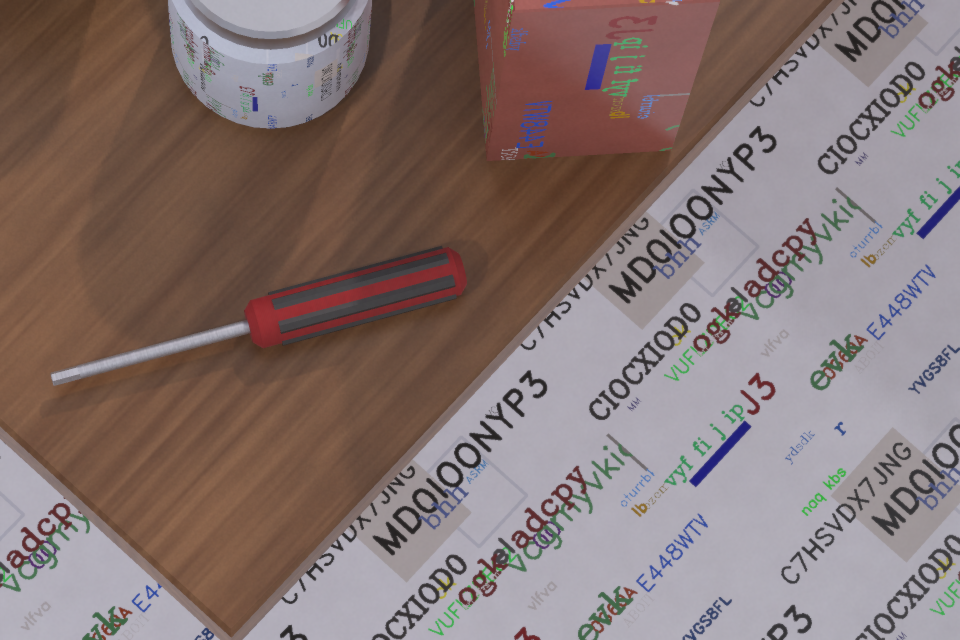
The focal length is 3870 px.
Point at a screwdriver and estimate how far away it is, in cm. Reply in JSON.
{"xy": [316, 308], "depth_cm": 138.0}
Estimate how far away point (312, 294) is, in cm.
138.1
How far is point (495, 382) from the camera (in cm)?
225.8
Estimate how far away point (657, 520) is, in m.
2.24
